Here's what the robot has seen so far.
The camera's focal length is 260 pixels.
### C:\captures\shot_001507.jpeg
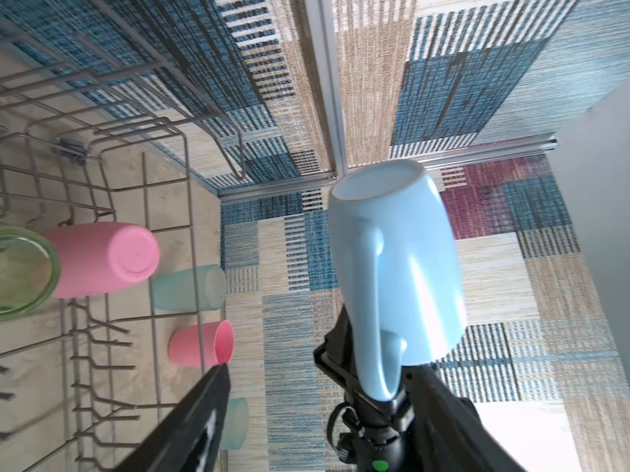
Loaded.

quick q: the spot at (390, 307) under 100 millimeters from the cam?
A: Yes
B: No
B
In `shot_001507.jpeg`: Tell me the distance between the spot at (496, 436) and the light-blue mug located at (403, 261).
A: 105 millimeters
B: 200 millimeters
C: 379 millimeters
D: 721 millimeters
D
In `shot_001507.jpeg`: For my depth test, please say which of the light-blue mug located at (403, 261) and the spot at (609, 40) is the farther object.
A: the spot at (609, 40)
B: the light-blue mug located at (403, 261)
A
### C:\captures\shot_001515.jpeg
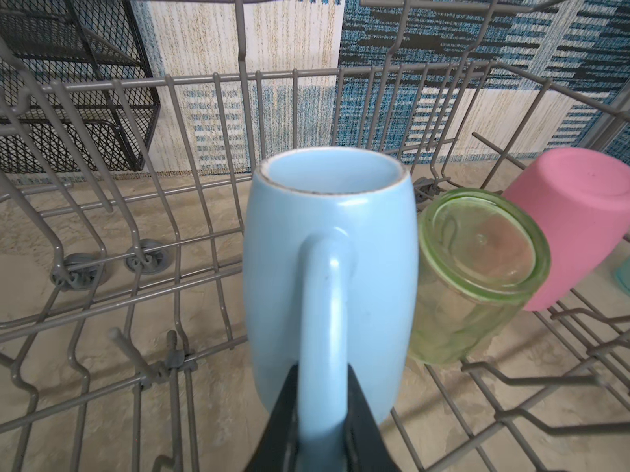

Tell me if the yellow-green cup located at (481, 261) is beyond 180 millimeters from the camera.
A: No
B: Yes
A
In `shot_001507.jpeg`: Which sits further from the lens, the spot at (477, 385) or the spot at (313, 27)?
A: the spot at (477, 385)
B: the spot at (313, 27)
A
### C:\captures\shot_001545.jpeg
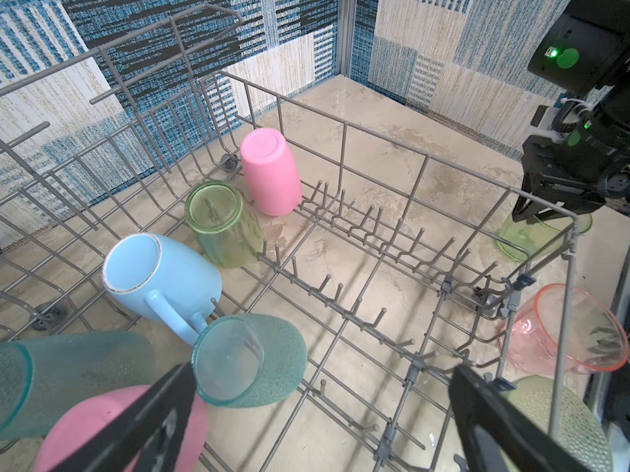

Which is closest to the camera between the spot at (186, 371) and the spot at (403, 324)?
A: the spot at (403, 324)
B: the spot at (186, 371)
B
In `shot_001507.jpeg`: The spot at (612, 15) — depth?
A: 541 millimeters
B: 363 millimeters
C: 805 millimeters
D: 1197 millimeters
B
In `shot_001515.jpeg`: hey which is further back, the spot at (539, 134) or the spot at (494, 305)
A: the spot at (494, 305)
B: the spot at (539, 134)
B
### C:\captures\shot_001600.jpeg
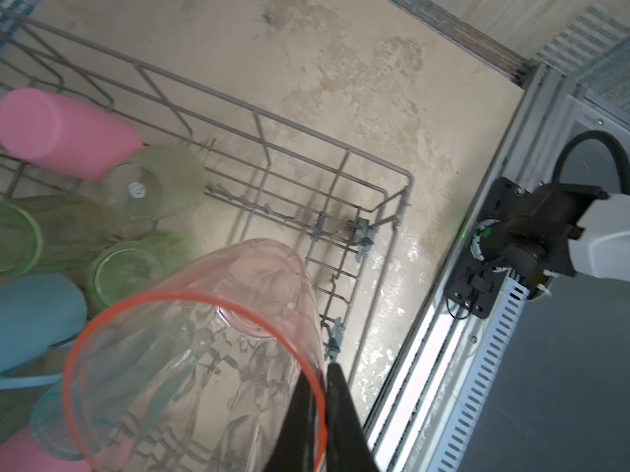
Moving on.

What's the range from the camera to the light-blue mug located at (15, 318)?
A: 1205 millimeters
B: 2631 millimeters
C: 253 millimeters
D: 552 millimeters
C
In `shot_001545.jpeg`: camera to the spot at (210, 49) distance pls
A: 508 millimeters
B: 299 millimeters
A
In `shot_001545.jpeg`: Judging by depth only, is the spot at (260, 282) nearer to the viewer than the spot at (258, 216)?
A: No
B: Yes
B
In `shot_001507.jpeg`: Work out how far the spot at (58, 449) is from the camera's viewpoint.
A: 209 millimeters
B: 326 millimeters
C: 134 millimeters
B
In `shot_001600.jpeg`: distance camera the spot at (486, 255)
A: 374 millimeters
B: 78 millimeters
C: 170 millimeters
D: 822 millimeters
A
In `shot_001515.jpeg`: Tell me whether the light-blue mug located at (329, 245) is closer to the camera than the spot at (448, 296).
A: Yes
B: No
A
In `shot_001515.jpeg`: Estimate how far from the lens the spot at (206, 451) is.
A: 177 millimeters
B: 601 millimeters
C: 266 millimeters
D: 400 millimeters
A
